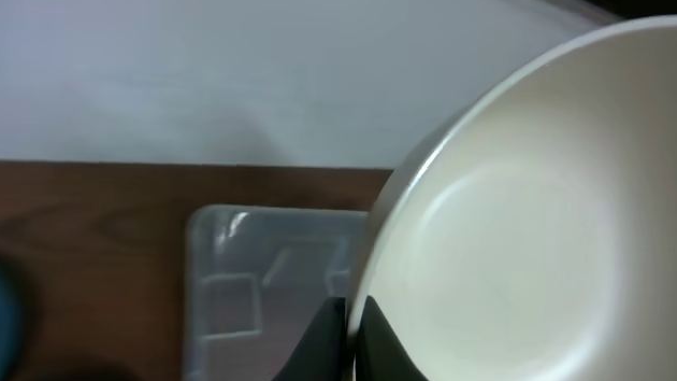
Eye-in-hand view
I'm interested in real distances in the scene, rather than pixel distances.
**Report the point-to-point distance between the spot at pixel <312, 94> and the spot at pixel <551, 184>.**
39.1 cm

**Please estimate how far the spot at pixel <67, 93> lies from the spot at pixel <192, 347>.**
My estimate is 30.6 cm.

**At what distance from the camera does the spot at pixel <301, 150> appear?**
Maybe 58.1 cm.

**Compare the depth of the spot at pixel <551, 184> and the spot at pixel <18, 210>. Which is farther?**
The spot at pixel <18, 210> lies farther out.

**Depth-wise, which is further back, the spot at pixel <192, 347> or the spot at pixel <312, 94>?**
The spot at pixel <312, 94> is the farther one.

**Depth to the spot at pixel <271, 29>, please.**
38.8 cm, roughly.

